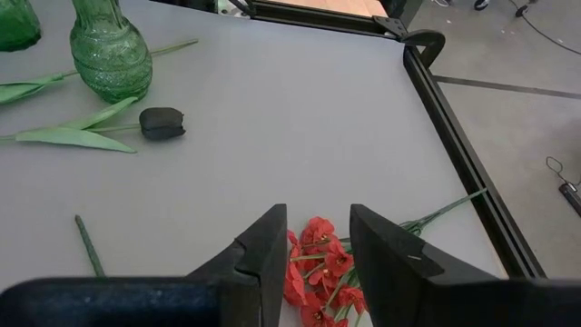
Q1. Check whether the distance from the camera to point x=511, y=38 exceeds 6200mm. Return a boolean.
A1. False

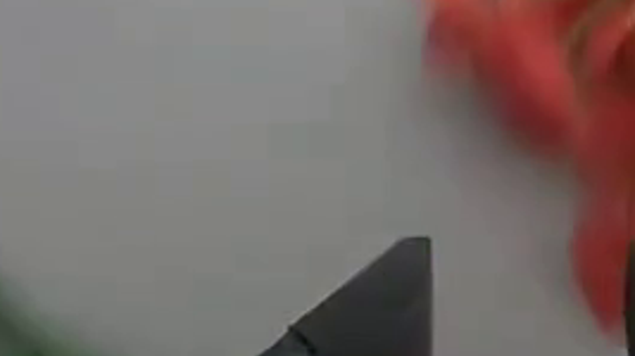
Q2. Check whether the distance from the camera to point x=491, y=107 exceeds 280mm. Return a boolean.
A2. False

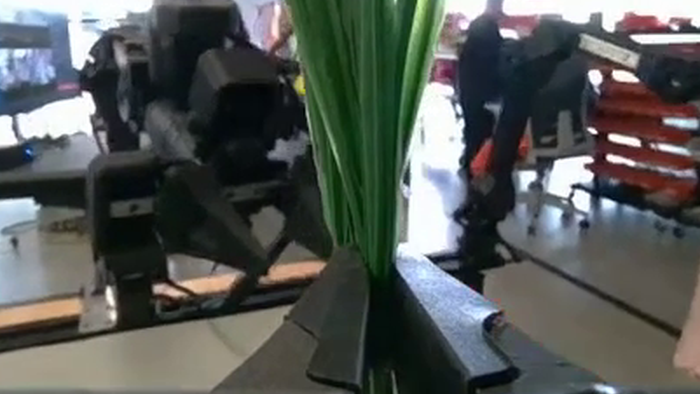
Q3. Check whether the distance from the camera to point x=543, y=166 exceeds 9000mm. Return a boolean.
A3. False

